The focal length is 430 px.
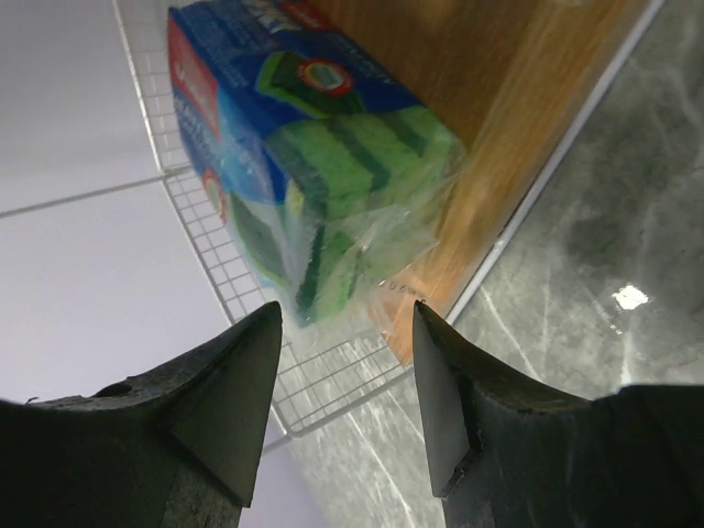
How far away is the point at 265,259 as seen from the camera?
0.156 meters

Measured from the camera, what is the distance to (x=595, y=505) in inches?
1.53

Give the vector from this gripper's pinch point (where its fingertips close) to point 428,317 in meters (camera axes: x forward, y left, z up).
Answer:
(-0.021, -0.025, 0.002)

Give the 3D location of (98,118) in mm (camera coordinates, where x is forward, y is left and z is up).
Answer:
(255, 157, 86)

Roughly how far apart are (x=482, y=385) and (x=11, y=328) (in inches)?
15.53

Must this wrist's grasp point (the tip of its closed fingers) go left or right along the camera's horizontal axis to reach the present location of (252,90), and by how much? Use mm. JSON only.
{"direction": "left", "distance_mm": 28}

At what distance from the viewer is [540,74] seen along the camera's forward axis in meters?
0.111

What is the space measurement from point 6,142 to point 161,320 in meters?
0.237

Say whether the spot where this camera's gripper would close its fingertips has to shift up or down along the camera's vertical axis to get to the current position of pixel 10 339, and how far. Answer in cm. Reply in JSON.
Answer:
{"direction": "down", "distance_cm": 4.4}

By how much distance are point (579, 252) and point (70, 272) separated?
34.6 cm

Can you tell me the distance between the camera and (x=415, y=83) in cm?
14.9

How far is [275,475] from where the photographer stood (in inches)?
31.97

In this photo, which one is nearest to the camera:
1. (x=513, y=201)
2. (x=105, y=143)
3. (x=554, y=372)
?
(x=513, y=201)

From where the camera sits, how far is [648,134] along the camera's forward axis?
0.105 meters

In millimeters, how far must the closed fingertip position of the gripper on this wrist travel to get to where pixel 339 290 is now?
9

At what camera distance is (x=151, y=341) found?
463 mm

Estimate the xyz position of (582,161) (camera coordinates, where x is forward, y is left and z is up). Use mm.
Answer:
(122, -63, 29)

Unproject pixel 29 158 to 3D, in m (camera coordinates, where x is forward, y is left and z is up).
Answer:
(0.253, 0.197, 0.061)

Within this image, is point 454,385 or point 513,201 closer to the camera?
point 454,385

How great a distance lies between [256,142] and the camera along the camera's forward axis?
4.91 inches

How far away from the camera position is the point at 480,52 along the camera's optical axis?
0.403ft

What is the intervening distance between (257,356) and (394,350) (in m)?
0.128

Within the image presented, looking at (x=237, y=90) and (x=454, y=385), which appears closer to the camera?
(x=454, y=385)

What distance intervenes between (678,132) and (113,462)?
0.128m

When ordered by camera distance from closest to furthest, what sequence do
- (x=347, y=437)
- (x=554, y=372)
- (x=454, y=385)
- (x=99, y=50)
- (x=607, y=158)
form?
(x=454, y=385)
(x=607, y=158)
(x=554, y=372)
(x=99, y=50)
(x=347, y=437)

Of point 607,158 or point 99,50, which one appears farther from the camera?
point 99,50
